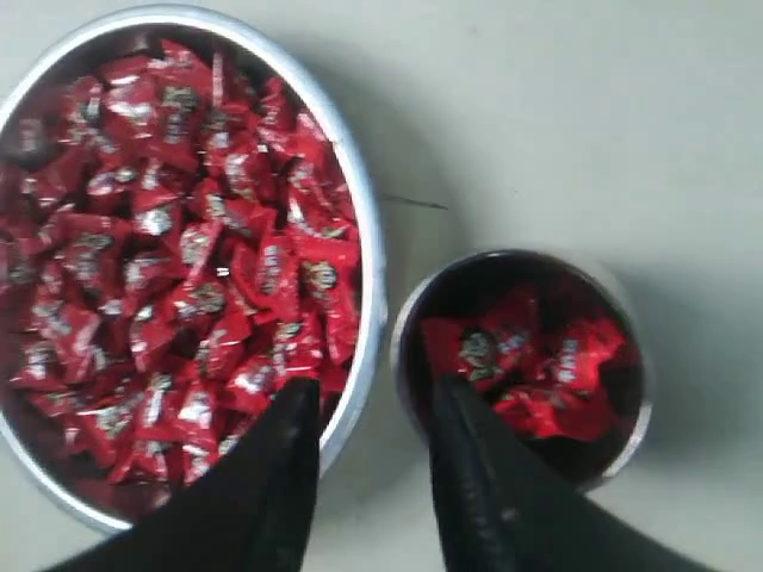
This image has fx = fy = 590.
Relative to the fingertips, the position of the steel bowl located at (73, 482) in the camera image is lower.
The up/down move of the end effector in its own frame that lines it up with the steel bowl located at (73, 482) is 0.119m down.
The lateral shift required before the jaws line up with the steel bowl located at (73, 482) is 0.139m left.
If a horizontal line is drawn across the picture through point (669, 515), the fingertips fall above it.
